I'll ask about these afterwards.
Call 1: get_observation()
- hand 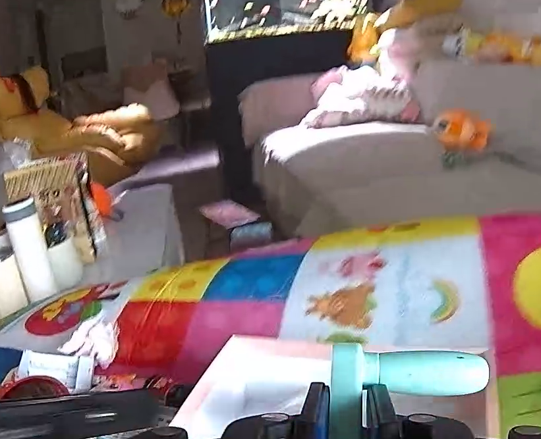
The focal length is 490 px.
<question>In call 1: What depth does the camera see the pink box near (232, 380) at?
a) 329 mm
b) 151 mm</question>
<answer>a) 329 mm</answer>
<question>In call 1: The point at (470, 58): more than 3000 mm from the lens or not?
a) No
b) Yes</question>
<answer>a) No</answer>
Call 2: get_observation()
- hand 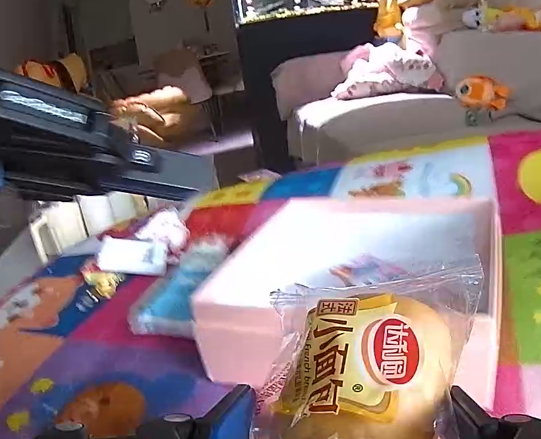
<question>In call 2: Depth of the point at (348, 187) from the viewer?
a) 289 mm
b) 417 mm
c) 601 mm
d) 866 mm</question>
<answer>c) 601 mm</answer>
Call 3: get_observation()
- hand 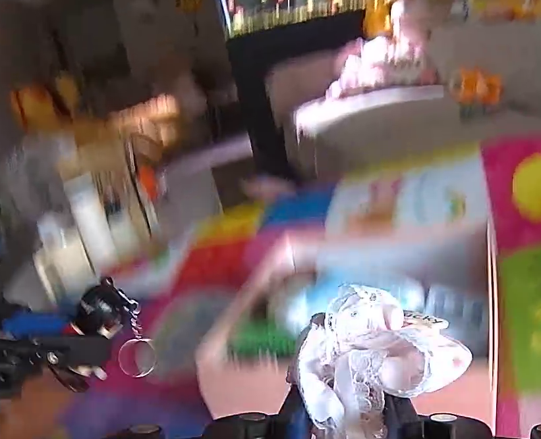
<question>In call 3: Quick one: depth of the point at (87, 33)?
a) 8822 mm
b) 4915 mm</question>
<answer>b) 4915 mm</answer>
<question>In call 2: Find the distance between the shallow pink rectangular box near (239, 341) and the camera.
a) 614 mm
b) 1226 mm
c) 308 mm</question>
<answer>c) 308 mm</answer>
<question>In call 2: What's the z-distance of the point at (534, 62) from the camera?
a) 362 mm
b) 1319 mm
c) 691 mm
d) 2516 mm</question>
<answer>b) 1319 mm</answer>
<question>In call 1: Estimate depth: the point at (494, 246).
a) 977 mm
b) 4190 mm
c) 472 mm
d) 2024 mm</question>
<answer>c) 472 mm</answer>
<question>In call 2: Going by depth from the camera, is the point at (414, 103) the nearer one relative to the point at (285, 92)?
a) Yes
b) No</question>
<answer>a) Yes</answer>
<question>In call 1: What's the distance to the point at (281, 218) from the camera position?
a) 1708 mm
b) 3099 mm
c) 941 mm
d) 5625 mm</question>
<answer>a) 1708 mm</answer>
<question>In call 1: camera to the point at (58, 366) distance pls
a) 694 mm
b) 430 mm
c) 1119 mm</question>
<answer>b) 430 mm</answer>
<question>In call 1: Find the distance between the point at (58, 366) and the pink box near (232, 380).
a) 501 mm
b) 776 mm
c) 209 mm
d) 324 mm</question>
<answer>c) 209 mm</answer>
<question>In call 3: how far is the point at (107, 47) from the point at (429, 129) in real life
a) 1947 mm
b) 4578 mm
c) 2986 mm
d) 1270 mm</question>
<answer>b) 4578 mm</answer>
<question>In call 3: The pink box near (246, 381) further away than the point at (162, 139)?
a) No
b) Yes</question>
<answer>a) No</answer>
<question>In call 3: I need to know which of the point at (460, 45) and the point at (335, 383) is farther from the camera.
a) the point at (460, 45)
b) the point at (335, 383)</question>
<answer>a) the point at (460, 45)</answer>
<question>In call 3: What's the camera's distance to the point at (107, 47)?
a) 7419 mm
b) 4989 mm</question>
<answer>b) 4989 mm</answer>
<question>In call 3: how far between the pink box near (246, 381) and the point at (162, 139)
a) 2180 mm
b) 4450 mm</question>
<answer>a) 2180 mm</answer>
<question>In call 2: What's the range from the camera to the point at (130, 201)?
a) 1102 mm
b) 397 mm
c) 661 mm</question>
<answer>a) 1102 mm</answer>
